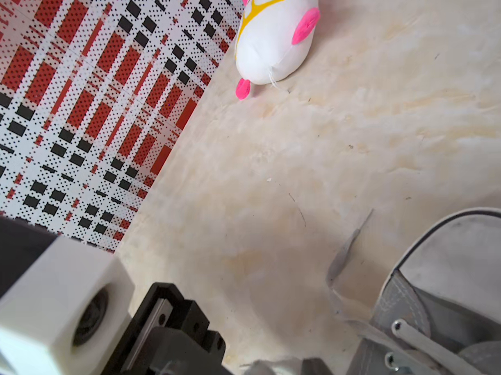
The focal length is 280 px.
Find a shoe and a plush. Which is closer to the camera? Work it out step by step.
Shoe: at (483, 344), depth ≈ 12.4 cm
Plush: at (275, 34), depth ≈ 32.2 cm
Depths: 12.4 < 32.2
Answer: shoe
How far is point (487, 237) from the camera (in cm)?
13.8
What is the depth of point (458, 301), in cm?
13.5
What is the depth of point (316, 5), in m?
0.32
